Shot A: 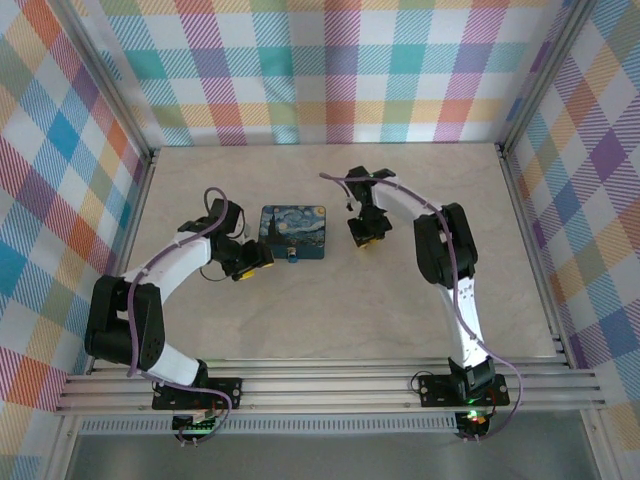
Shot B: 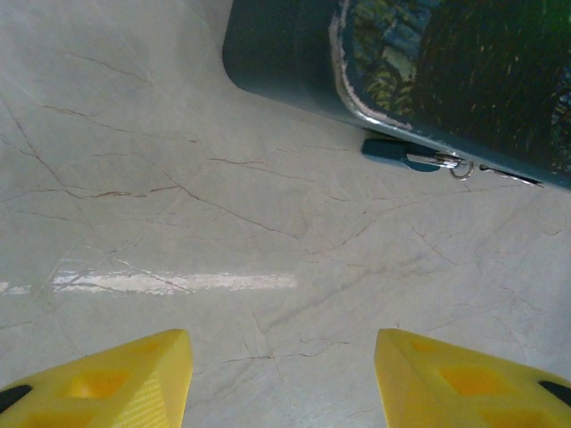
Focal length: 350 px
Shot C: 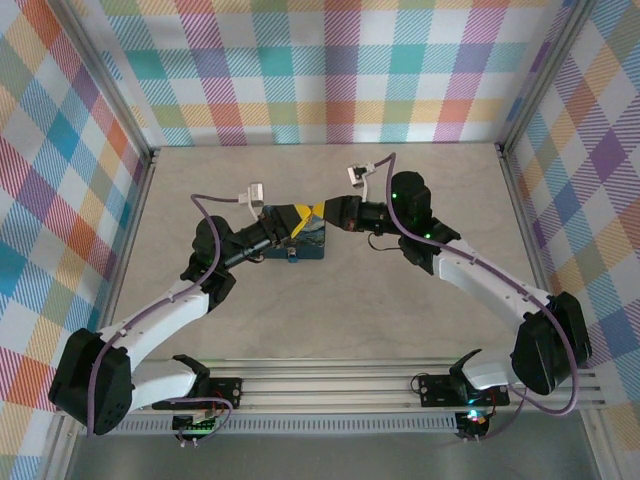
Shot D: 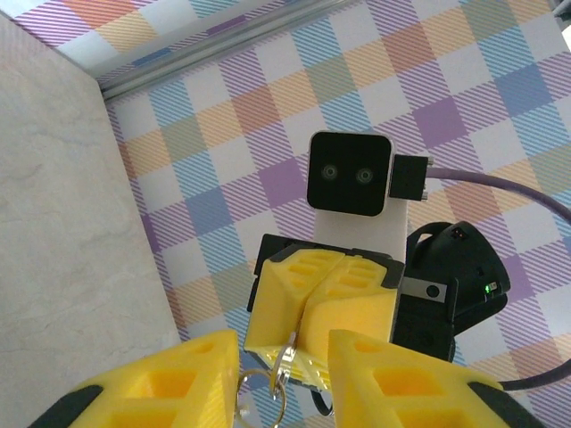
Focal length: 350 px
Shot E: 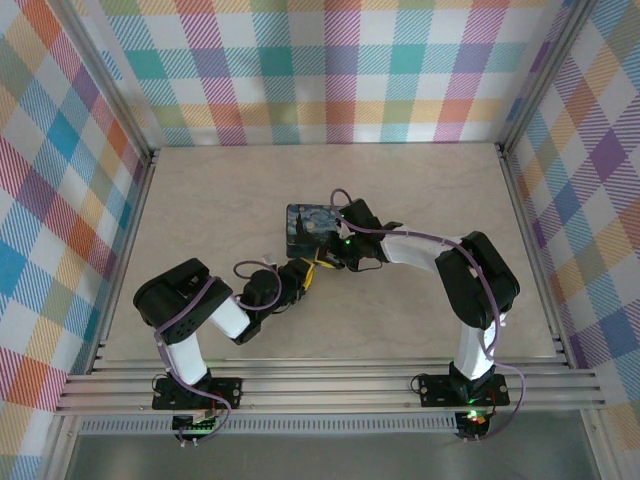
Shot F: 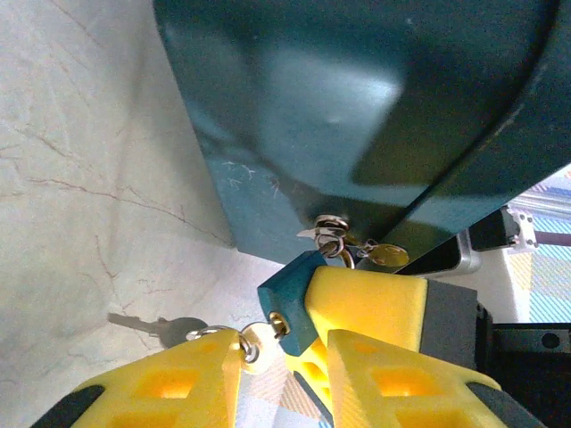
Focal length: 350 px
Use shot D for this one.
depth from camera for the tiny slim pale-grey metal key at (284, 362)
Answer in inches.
Approximately 3.7 in.
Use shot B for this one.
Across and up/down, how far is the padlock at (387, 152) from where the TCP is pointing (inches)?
That's 1.8 in right and 1.2 in up.
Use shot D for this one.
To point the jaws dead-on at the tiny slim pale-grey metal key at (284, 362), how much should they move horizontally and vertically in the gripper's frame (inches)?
Jog 0.0 in right and 0.2 in down.
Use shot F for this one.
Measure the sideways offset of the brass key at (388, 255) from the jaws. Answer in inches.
Looks like 1.5 in right.
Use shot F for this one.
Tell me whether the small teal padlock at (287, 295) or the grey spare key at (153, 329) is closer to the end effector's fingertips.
Should be the small teal padlock.
